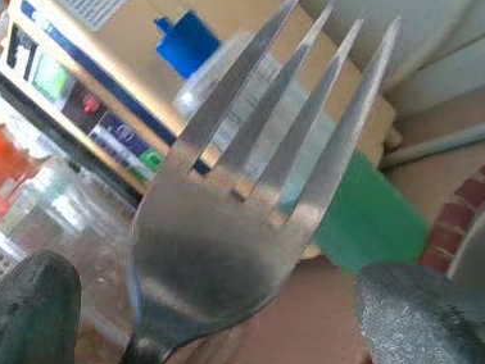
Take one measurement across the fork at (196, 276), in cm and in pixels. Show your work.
Physical span ≈ 3.1 cm
Endpoints: (132, 241), (257, 310)
Span in the image = √((257 - 132)² + (310 - 241)²) = 143 px
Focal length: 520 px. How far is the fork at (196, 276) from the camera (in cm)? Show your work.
Distance = focal length × physical span / span in the image = 520 × 3.1 / 143 = 11.3 cm
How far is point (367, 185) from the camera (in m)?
0.30
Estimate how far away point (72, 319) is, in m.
0.10
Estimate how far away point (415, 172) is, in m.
0.38
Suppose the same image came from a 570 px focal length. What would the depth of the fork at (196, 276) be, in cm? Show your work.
Distance = focal length × physical span / span in the image = 570 × 3.1 / 143 = 12.4 cm
